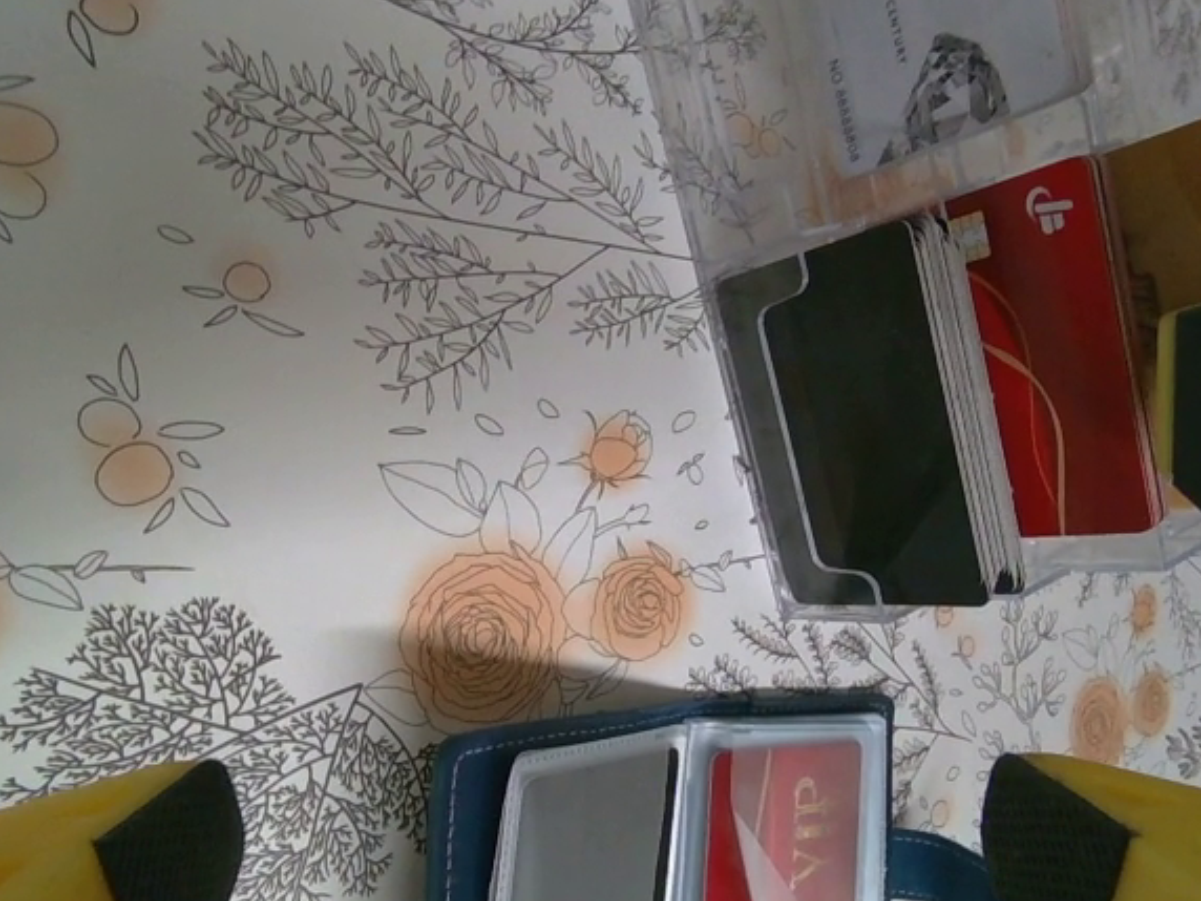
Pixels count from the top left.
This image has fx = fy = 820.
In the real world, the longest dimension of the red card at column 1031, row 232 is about 3.3 inches.
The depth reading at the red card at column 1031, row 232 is 7.3 inches.
